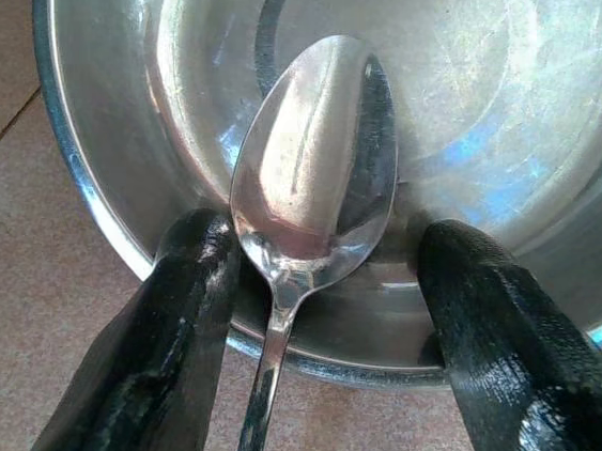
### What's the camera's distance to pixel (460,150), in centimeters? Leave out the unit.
11.7

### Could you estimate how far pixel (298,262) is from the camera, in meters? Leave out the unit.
0.100

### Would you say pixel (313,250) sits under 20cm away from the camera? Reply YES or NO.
YES

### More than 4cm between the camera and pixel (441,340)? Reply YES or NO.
YES

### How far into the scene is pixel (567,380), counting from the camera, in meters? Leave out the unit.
0.056

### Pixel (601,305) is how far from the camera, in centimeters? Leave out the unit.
9.2

